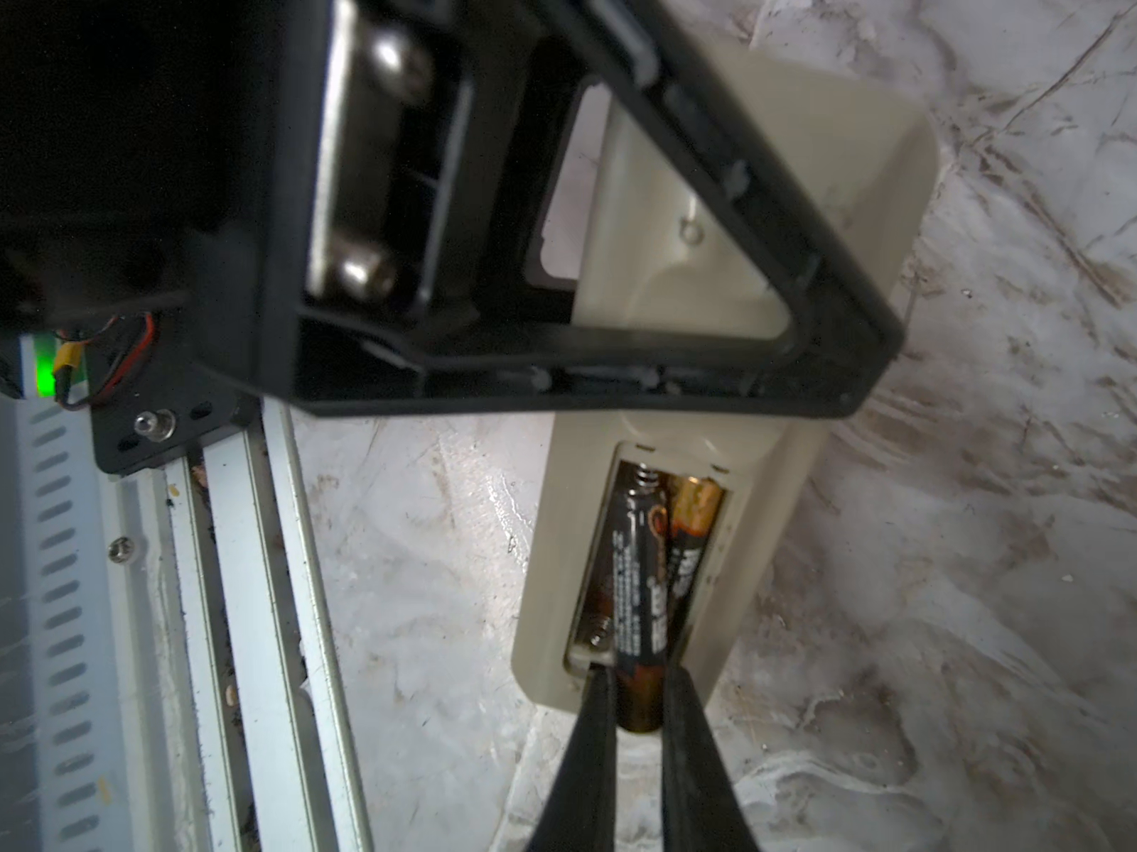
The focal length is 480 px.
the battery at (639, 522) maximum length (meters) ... 0.050
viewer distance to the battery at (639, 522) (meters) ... 0.087
